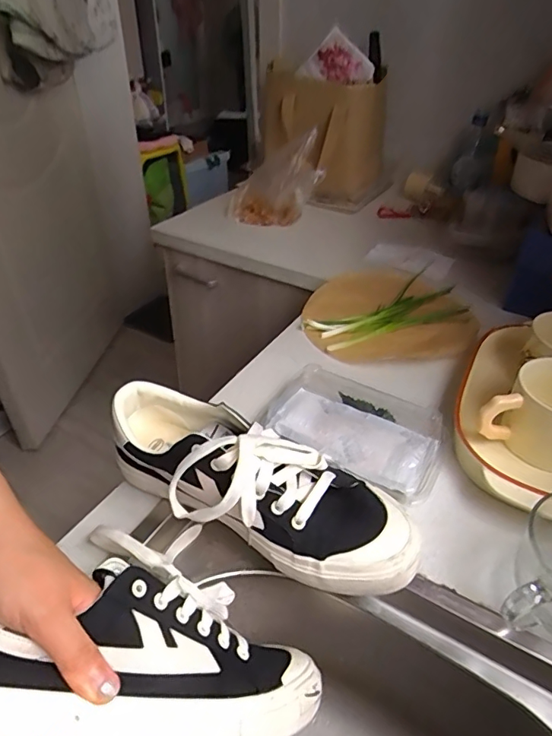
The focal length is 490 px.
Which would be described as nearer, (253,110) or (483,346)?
(483,346)

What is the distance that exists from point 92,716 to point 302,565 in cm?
15.8

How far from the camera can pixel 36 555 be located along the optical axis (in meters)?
0.294

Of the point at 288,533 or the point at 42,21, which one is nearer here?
the point at 288,533

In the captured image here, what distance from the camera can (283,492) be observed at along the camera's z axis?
0.365m

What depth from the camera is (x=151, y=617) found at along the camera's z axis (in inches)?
12.34

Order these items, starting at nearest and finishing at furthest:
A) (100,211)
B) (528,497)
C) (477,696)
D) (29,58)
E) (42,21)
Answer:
(477,696)
(528,497)
(42,21)
(29,58)
(100,211)

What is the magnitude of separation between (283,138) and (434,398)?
0.733 meters

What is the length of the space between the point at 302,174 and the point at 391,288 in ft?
1.106

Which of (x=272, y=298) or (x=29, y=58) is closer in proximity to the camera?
(x=272, y=298)

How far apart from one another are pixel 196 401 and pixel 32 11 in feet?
3.859

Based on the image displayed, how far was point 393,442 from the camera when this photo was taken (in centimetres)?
49.0

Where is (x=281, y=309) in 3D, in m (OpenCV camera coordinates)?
(0.010, -0.106, 0.897)

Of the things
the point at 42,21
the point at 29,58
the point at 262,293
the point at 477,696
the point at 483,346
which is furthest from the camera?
the point at 29,58

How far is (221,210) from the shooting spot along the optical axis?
3.393ft

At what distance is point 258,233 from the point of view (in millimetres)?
979

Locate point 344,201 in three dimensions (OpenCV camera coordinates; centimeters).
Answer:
(15.1, -36.8, 109.1)

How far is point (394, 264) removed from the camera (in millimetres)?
862

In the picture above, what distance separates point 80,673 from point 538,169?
0.838 metres

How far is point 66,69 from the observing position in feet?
4.603

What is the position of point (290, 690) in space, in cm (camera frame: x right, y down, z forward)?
(1.0, 22.5, 34.3)

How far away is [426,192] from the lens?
1.118 meters

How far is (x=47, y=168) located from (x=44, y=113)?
158 mm
